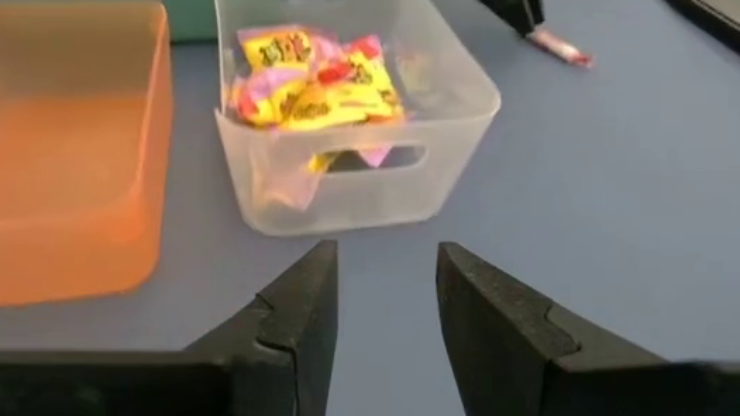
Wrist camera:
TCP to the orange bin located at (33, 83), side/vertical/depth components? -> left by 22.8 centimetres, then up by 0.7 centimetres, then forward by 21.9 centimetres
